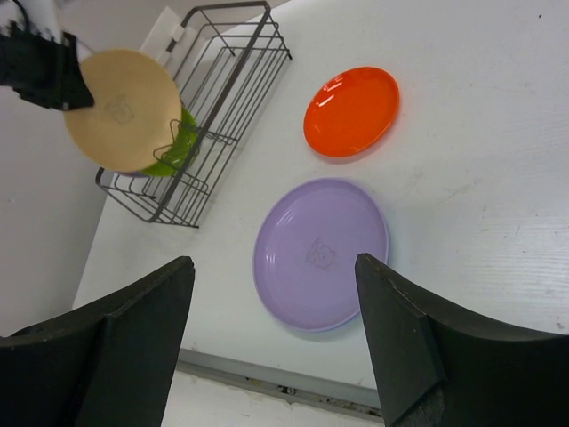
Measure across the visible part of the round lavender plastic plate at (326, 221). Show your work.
Real size ≈ 20.0 cm
Edges: (281, 320), (356, 185)
Size in pixels = √((356 − 281)² + (320 − 185)²) = 154 px
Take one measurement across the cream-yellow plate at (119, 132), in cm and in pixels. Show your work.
Real size ≈ 19.3 cm
Edges: (106, 168), (143, 54)
Size in pixels = √((143 − 106)² + (168 − 54)²) = 120 px
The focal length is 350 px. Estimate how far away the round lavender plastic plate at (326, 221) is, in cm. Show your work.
Distance from the camera = focal length × real size ÷ size in pixels = 350 × 20.0 ÷ 154 = 45.5 cm
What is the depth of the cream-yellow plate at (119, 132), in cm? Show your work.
Distance from the camera = focal length × real size ÷ size in pixels = 350 × 19.3 ÷ 120 = 56.3 cm
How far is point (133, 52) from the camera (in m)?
0.553
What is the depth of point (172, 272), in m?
0.124
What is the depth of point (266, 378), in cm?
46.5
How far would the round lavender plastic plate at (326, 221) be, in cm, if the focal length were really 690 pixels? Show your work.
Distance from the camera = focal length × real size ÷ size in pixels = 690 × 20.0 ÷ 154 = 89.6 cm
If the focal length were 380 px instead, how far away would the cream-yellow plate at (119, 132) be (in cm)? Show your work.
Distance from the camera = focal length × real size ÷ size in pixels = 380 × 19.3 ÷ 120 = 61.1 cm
